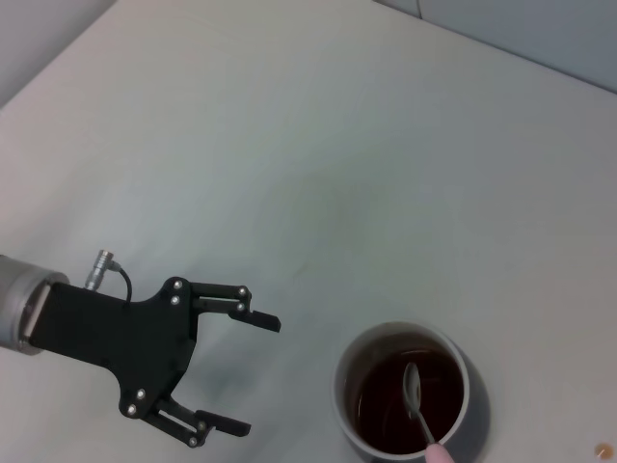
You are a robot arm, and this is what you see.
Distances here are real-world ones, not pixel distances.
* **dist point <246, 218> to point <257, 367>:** 14.1 cm
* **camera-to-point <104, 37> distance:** 73.8 cm
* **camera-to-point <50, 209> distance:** 61.5 cm
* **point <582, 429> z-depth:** 36.8 cm
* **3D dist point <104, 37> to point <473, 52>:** 46.0 cm
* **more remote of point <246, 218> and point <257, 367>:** Point <246, 218>
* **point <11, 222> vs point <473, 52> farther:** Point <11, 222>
